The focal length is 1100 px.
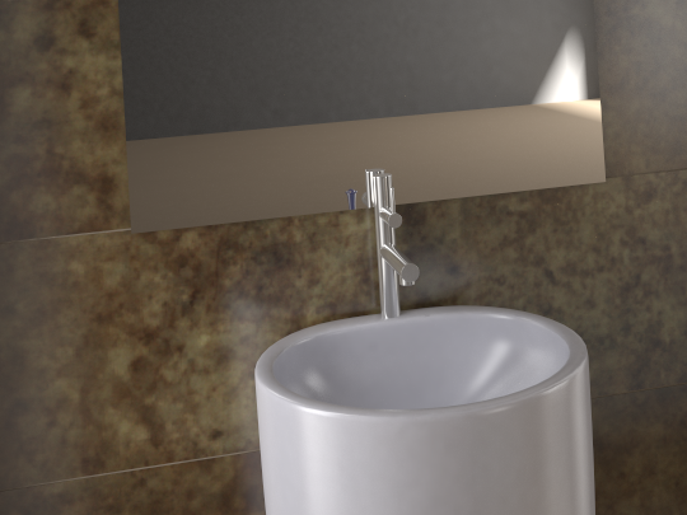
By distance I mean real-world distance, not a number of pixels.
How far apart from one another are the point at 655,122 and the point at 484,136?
0.31m

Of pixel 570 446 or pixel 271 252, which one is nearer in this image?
pixel 570 446

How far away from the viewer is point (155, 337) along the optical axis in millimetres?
1765

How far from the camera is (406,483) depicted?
1.41 meters

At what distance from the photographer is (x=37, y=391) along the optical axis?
5.74 feet

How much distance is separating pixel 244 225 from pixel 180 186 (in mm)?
119

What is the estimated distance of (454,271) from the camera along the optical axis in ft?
6.01

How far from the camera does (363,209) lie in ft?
5.85

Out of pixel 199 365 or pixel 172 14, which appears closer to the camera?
pixel 172 14

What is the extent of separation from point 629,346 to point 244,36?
83 cm

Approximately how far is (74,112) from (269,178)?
31cm

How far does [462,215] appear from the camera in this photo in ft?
5.96

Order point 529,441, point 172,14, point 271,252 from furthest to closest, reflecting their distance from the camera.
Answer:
point 271,252
point 172,14
point 529,441

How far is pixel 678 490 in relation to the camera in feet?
6.52

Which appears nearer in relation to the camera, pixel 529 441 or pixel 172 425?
pixel 529 441

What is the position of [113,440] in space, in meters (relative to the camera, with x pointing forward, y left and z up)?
(1.79, 0.34, -0.26)

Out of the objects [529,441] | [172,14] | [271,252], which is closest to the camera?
[529,441]

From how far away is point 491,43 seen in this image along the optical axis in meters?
1.76

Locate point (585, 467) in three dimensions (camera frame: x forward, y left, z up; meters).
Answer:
(1.53, -0.32, -0.26)

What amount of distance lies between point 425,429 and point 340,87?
0.57 meters

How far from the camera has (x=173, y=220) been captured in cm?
172

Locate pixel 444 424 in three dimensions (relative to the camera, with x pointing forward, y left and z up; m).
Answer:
(1.39, -0.12, -0.19)

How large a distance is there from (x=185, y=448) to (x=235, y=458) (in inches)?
3.1
